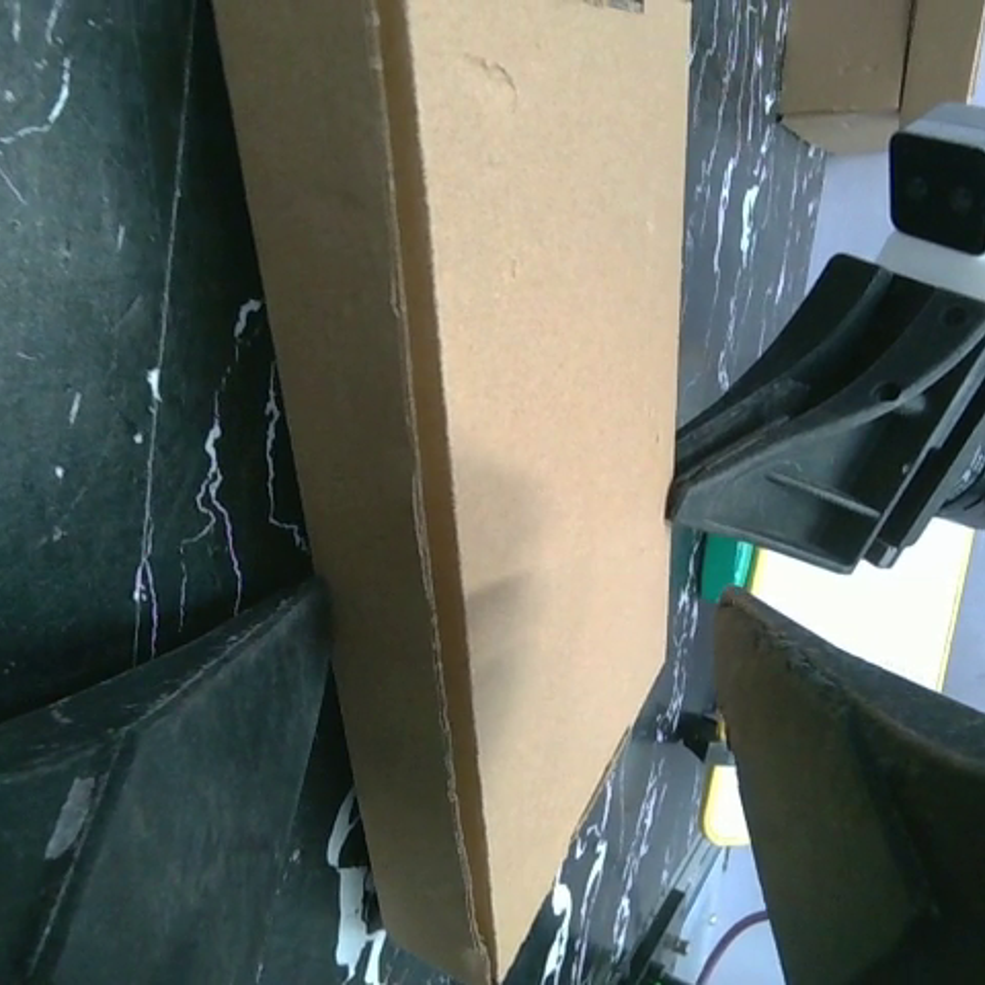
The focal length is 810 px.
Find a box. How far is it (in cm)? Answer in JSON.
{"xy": [869, 62], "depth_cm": 41.3}
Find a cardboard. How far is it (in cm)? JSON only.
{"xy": [462, 169], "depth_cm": 11.2}
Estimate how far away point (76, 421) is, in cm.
10.3
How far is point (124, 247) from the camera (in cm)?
10.5
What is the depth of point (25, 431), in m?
0.10
